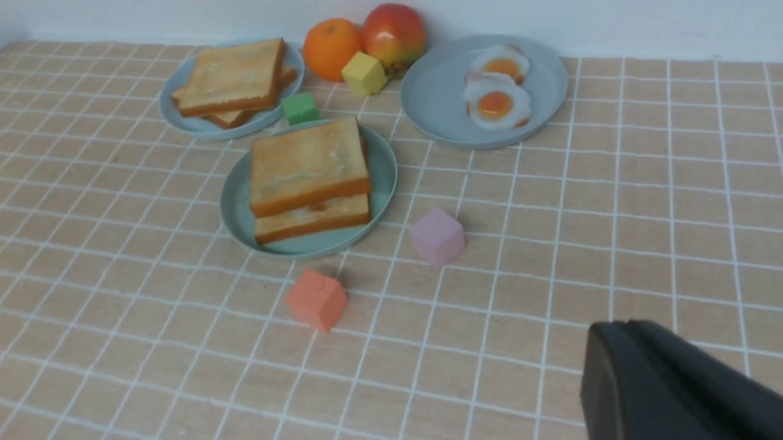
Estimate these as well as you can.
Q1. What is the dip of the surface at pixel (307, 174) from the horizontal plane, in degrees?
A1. around 6°

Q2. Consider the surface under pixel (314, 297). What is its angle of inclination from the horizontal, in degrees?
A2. around 4°

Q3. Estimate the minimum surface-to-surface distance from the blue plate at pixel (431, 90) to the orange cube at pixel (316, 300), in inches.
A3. around 8.0 in

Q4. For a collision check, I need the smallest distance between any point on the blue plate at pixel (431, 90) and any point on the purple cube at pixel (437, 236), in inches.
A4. around 4.1 in

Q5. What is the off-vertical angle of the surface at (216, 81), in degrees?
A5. around 87°

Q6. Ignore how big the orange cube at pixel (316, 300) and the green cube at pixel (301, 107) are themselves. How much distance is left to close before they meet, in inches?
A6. around 8.7 in

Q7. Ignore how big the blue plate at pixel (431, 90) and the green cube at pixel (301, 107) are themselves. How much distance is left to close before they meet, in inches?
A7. around 3.7 in

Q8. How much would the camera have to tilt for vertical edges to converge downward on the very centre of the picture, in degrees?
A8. around 41°

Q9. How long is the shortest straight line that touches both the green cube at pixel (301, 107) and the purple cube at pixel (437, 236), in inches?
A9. around 8.3 in

